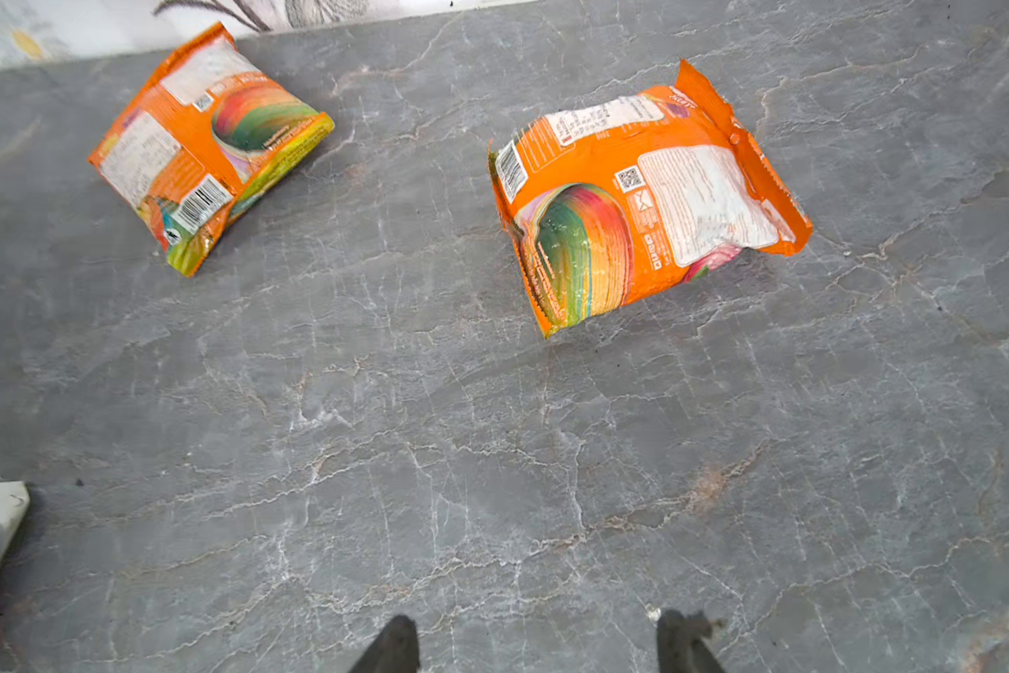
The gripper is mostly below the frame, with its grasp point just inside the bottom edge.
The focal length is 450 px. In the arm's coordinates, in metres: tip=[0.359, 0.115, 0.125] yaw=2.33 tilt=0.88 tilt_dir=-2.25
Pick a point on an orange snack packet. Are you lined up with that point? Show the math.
Orange snack packet: pixel (638, 187)
Where the gripper would land if it went straight down: (568, 615)
Error right in the image ≈ 0.044 m
Error up in the image ≈ 0.175 m
Image right, in the arm's axes = (cos(yaw), sin(yaw)) = (cos(2.33), sin(2.33)) = (-0.688, 0.725)
Image up, in the arm's axes = (-sin(yaw), cos(yaw)) = (-0.725, -0.688)
Move = error right * image right + error up * image up = 0.044 * (-0.688, 0.725) + 0.175 * (-0.725, -0.688) = (-0.157, -0.088) m
Target = tip + move = (0.359, 0.115) + (-0.157, -0.088) = (0.202, 0.027) m
Length of the move = sqrt((-0.157)^2 + (-0.088)^2) = 0.180 m
Lined up (within 0.02 m)? 0.180 >= 0.02, so no
